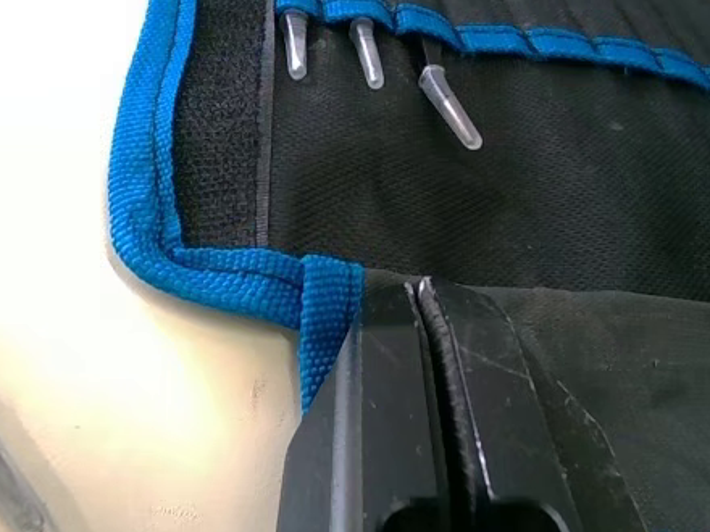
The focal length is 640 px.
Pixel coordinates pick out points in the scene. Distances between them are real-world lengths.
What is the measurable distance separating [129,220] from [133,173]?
0.011 meters

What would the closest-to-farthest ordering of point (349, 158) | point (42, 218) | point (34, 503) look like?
point (34, 503) → point (42, 218) → point (349, 158)

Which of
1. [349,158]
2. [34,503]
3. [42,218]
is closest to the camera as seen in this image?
[34,503]

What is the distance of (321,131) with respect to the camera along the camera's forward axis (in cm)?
12.3

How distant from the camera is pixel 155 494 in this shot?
8.2cm

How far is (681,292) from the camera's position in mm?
125

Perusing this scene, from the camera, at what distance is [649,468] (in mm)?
99

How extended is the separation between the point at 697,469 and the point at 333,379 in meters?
0.066

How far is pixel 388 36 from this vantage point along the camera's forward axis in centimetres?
14.9

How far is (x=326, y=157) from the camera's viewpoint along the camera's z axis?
0.390 ft

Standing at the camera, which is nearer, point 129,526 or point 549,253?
point 129,526

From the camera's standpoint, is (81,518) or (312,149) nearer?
(81,518)

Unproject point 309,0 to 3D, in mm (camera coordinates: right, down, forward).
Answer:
(-11, -62, 146)

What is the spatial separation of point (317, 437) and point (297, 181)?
0.190 feet

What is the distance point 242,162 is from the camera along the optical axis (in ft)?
0.370

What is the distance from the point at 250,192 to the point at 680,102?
122mm

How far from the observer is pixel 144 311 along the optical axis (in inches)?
3.74

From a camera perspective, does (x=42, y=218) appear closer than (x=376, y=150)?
Yes

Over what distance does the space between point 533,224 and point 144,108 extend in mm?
78

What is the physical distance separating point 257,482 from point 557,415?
0.041 meters

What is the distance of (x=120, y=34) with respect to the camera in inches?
5.03

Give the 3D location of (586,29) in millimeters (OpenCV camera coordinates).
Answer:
(64, -65, 173)

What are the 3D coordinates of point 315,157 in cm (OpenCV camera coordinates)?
(-0.7, -2.0, 11.8)
